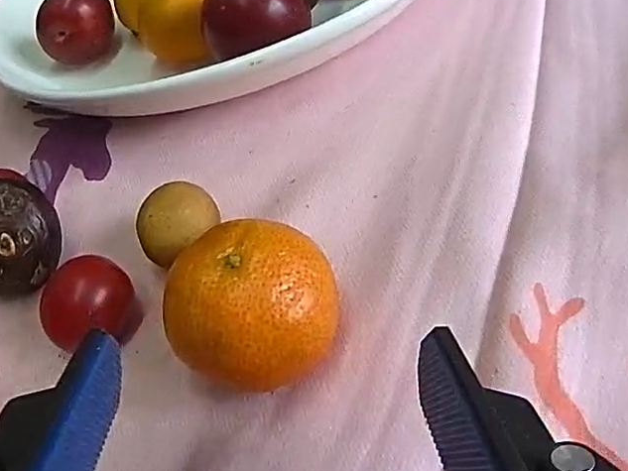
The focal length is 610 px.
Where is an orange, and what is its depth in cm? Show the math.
Pixel: (251, 303)
Opposite edges: (163, 296), (339, 314)
Size in the image = sqrt((339 - 163)^2 + (314 - 296)^2) = 177 px
Physical size: about 4.5 cm
Depth = focal length * physical size / size in the image = 610 * 4.5 / 177 = 15.5 cm
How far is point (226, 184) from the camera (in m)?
0.222
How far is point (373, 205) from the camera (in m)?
0.196
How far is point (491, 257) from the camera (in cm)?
16.9
